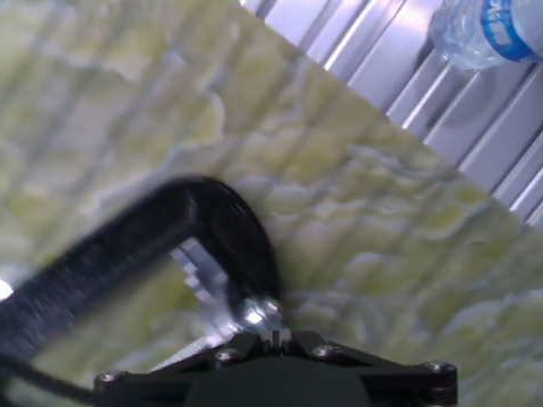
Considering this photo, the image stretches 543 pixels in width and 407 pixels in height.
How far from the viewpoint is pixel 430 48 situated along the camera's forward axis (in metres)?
0.389

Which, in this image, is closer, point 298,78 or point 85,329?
point 298,78

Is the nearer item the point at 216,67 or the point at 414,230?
the point at 216,67

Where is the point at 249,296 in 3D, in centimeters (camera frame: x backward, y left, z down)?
(-38.5, 1.7, 7.0)

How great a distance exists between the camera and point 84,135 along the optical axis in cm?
38.4

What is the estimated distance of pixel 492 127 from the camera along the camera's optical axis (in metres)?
0.406

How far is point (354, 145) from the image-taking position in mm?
398

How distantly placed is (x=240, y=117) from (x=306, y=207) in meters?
0.088

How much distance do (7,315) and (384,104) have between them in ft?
1.092

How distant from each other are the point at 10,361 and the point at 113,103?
216 millimetres

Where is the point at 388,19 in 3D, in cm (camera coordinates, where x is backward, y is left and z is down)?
(-38.2, -8.8, -13.8)

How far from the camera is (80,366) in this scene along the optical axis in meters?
0.426

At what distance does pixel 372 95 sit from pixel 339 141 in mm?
43

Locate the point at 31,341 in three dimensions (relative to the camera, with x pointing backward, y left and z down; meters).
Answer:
(-0.407, 0.187, 0.108)

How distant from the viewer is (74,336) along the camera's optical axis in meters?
0.419

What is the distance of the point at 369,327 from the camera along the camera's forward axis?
434mm

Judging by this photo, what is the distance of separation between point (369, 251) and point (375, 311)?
54mm

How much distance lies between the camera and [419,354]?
44.3 cm

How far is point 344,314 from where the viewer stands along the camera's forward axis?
0.430 meters

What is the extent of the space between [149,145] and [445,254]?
25.5 cm
